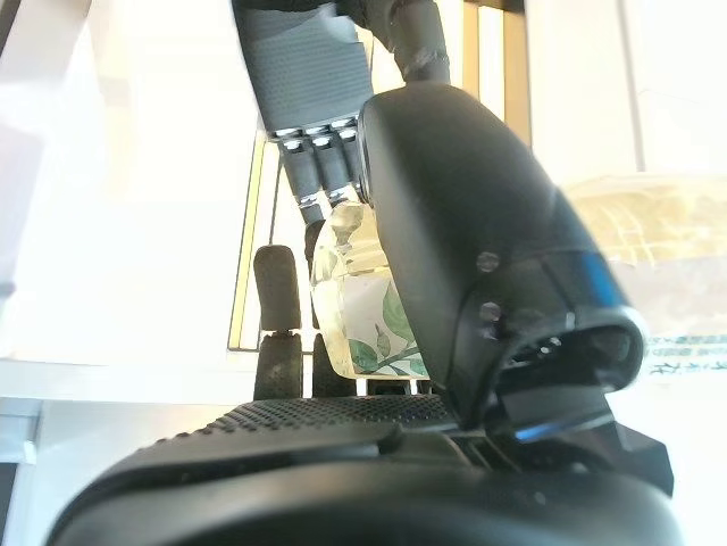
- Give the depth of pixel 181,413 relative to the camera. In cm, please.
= 23.8
